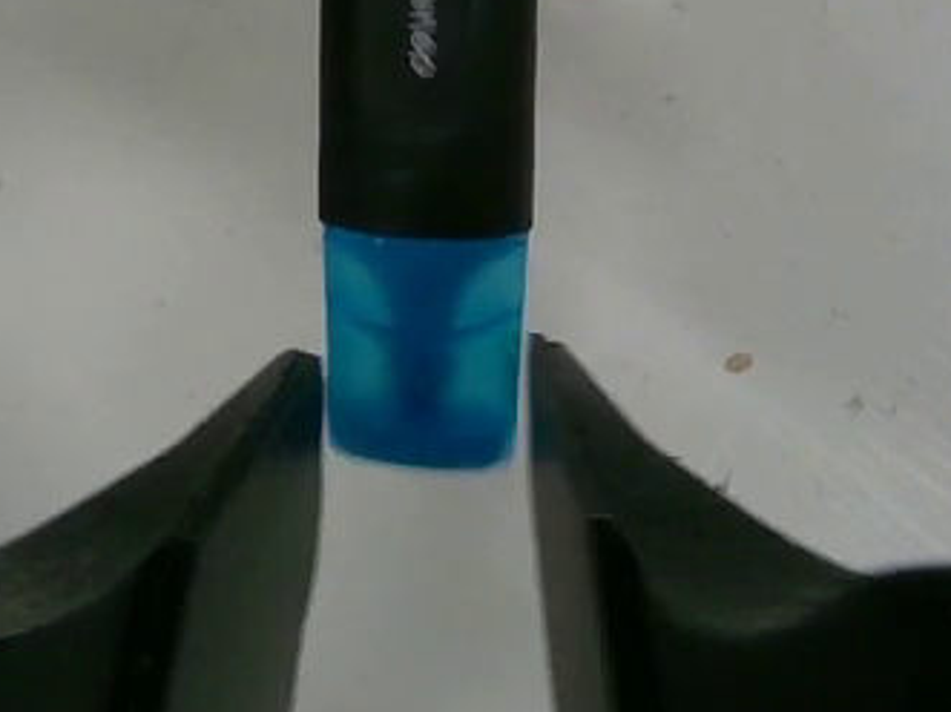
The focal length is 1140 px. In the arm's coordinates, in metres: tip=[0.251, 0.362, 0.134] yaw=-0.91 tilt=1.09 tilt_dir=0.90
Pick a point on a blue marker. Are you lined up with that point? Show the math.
Blue marker: at (429, 101)
Where the gripper would land, going straight down: (425, 370)
Error right in the picture ≈ 0.011 m
Error up in the picture ≈ 0.029 m
Picture right, in the arm's axes = (cos(yaw), sin(yaw)) = (cos(-0.91), sin(-0.91)) = (0.614, -0.790)
Picture up, in the arm's axes = (-sin(yaw), cos(yaw)) = (0.790, 0.614)
Move = error right · picture right + error up · picture up = 0.011 · (0.614, -0.790) + 0.029 · (0.790, 0.614) = (0.030, 0.009) m
Goal = tip + move = (0.251, 0.362) + (0.030, 0.009) = (0.281, 0.371) m
Length of the move = √(0.030² + 0.009²) = 0.031 m
Lined up (within 0.02 m)? 0.031 ≥ 0.02, so no
